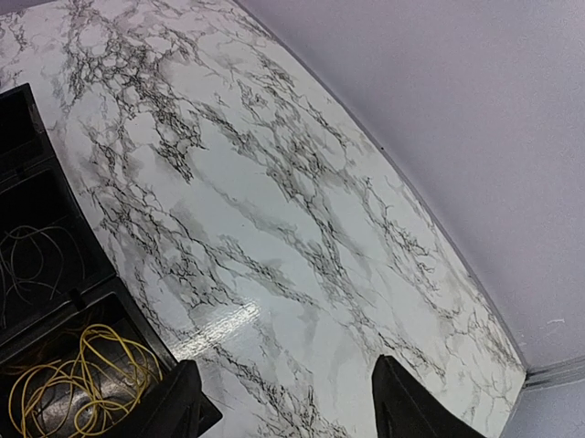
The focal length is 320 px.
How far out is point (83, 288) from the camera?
7.06 inches

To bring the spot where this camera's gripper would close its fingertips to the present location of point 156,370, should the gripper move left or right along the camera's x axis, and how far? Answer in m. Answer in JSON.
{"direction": "left", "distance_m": 0.087}

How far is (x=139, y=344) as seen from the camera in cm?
18.1

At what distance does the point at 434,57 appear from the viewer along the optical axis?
39.6 cm

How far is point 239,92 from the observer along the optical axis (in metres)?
0.45

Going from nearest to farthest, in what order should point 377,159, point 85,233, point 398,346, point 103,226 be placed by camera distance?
point 85,233
point 103,226
point 398,346
point 377,159

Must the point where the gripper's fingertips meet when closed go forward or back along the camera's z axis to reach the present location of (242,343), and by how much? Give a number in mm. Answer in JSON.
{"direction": "forward", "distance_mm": 187}

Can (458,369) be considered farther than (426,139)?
No

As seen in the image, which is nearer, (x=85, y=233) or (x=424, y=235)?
(x=85, y=233)

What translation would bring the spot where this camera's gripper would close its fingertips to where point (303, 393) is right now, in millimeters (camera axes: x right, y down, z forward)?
(17, 122, 181)

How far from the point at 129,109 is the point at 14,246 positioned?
224mm

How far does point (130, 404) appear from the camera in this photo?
0.674 feet

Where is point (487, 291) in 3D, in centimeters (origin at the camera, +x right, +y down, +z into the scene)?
(34.6, 12.8, 45.3)

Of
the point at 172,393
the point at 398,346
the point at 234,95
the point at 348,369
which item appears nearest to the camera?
the point at 172,393

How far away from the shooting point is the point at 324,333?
0.32 m

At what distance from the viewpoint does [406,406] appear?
0.221ft

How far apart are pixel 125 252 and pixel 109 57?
1.062 feet

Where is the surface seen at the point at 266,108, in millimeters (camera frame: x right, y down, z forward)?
(-28, -163, 455)

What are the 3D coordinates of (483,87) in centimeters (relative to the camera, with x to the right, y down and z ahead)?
(28.2, -18.4, 36.0)

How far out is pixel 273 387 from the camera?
0.27 m

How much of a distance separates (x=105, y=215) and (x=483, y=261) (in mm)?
550

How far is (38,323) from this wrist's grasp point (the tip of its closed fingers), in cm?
17.6

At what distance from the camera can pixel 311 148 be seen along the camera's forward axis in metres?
0.45

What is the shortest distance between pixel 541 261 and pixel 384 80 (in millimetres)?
392

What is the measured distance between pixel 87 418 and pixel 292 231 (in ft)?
0.94

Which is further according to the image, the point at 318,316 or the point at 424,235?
the point at 424,235

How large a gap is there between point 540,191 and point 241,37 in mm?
577
